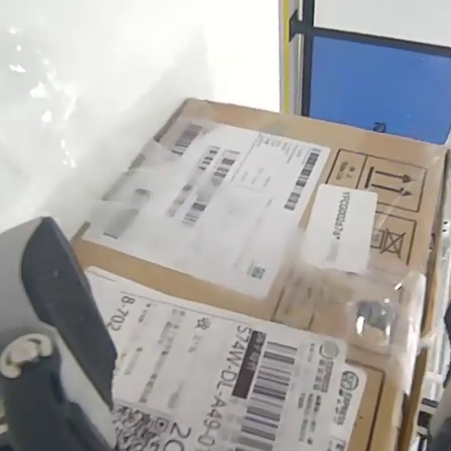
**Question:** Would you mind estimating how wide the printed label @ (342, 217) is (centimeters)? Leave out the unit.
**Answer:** 3.1

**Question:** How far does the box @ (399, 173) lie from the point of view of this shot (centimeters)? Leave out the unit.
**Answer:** 22.8

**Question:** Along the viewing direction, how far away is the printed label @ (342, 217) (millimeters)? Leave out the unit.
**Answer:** 208

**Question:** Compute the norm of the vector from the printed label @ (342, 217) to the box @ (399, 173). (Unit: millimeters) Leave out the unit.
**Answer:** 47

